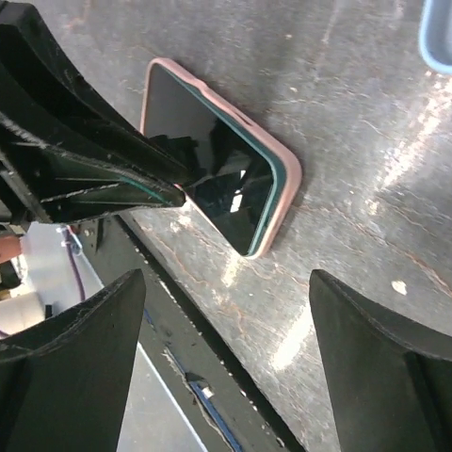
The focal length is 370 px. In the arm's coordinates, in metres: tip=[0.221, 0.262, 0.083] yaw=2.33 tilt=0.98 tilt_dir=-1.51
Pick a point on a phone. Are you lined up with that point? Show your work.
Phone: at (244, 190)
Going straight down, the gripper lands at: (333, 238)
Offset right in the picture ≈ -0.052 m
Offset up in the picture ≈ 0.021 m
Picture right, in the arm's axes = (cos(yaw), sin(yaw)) = (cos(2.33), sin(2.33)) = (-0.688, 0.725)
Picture up, in the arm's axes = (-sin(yaw), cos(yaw)) = (-0.725, -0.688)
Move = offset right · picture right + offset up · picture up = -0.052 · (-0.688, 0.725) + 0.021 · (-0.725, -0.688) = (0.021, -0.052) m
Target = tip + move = (0.221, 0.262) + (0.021, -0.052) = (0.242, 0.210) m
Distance to move = √(0.021² + (-0.052)²) = 0.056 m
Lined up (within 0.02 m)? 0.056 ≥ 0.02, so no
